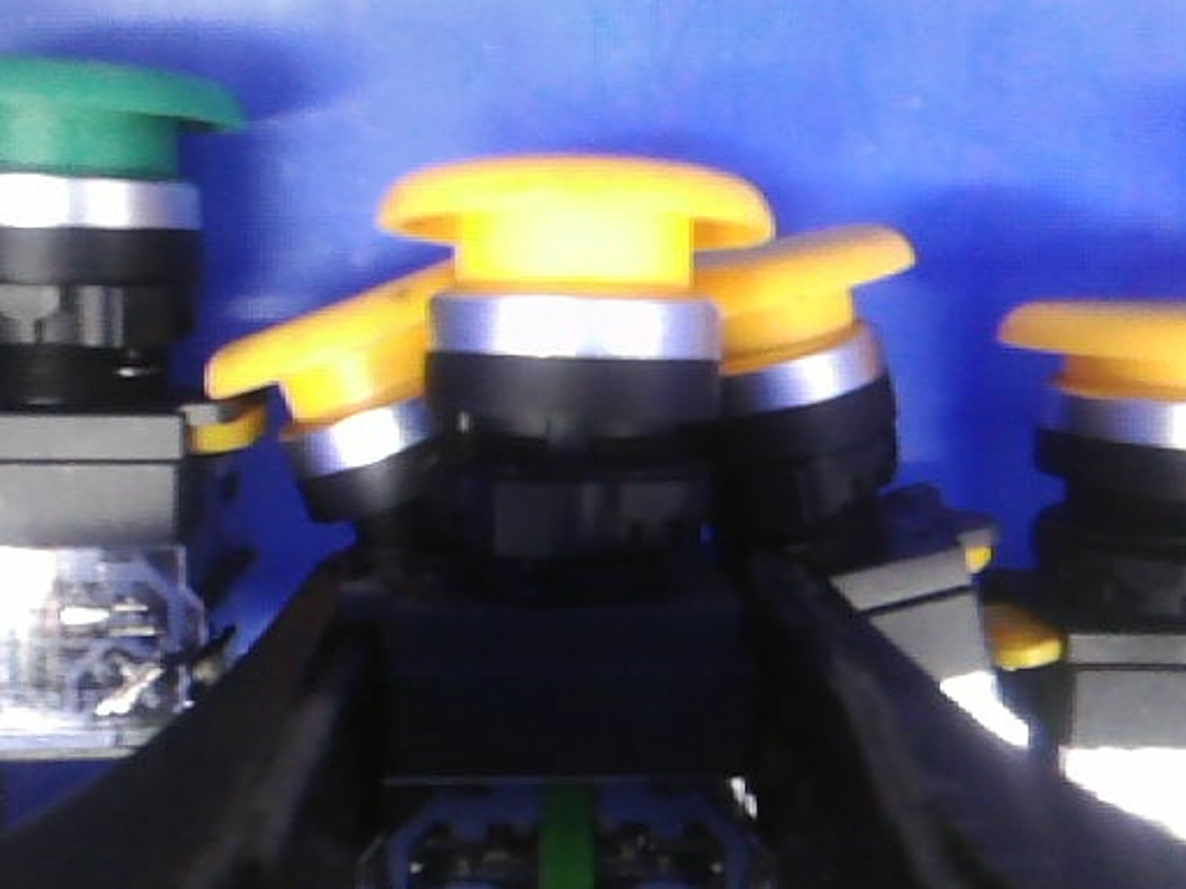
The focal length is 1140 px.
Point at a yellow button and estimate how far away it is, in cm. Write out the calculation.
Position in the image: (534, 223)
Edges: (379, 219), (771, 227)
Size in pixels = √((771 - 379)² + (227 - 219)²) = 392 px
Physical size ≈ 3.7 cm
Distance = focal length × physical size / size in pixels = 1140 × 3.7 / 392 = 10.8 cm
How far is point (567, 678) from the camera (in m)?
0.102
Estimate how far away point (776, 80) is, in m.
0.154
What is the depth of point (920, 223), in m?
0.156
